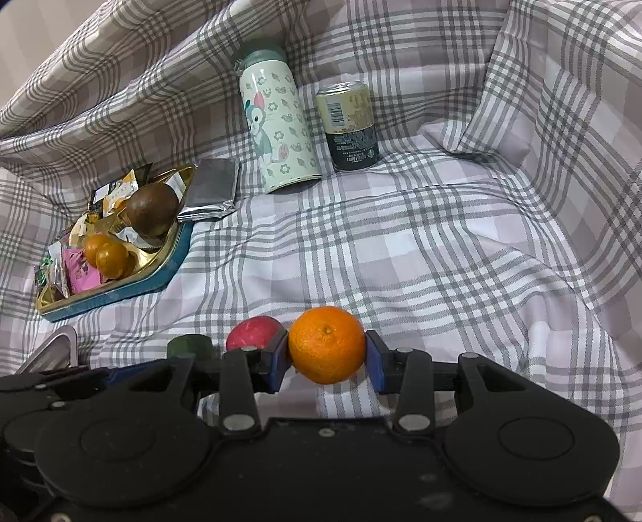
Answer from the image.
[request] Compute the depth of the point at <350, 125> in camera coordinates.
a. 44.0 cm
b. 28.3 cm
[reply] b
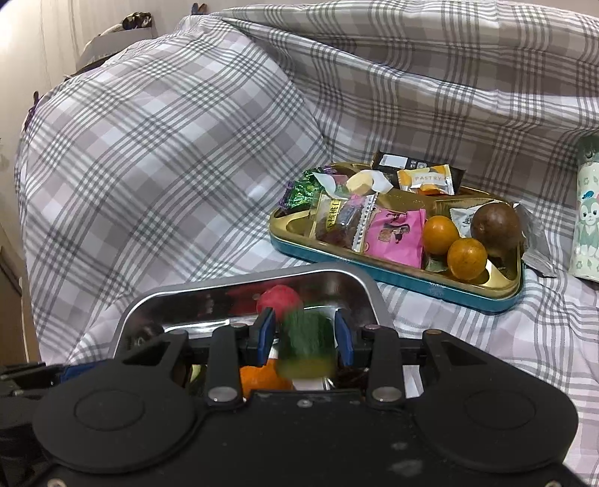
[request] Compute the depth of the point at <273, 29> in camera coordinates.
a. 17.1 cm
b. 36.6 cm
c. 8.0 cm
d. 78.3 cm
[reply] b
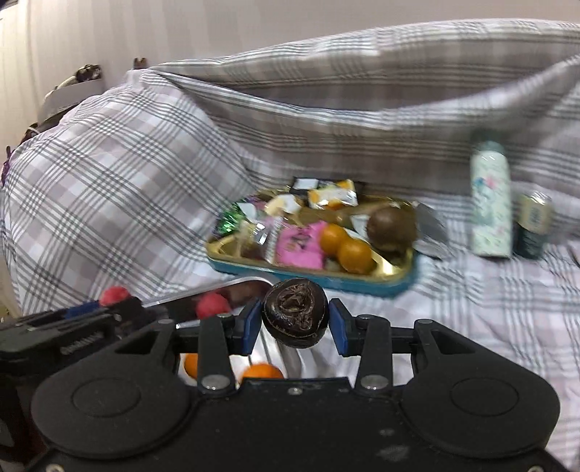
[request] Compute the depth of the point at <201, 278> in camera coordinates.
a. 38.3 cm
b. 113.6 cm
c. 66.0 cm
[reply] a
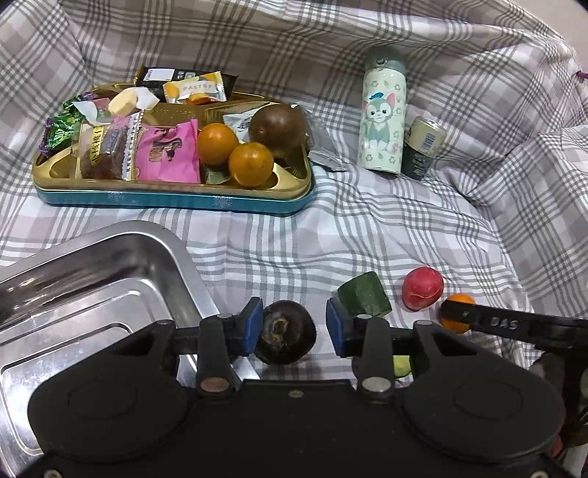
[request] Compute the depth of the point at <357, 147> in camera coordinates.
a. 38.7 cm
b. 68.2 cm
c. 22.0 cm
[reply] a
